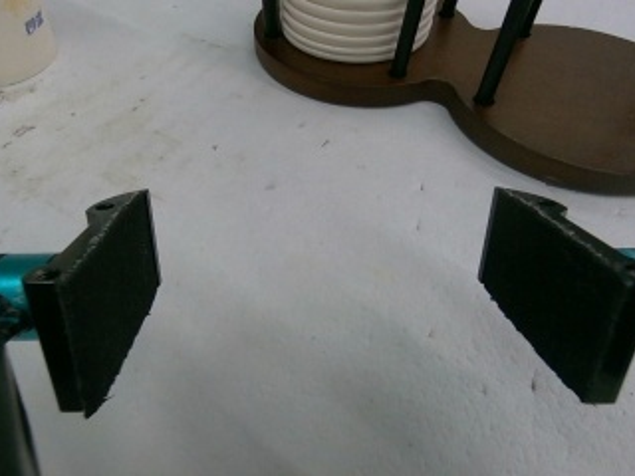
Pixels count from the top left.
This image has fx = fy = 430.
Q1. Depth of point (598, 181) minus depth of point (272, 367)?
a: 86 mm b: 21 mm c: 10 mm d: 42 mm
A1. d

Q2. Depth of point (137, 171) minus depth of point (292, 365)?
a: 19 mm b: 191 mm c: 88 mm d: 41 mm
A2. d

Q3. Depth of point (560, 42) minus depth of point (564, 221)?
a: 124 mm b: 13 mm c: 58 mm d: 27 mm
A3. a

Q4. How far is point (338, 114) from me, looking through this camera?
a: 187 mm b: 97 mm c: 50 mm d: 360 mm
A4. a

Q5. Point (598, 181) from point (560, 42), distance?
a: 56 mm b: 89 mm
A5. b

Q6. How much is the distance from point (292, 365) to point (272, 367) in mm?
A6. 5 mm.

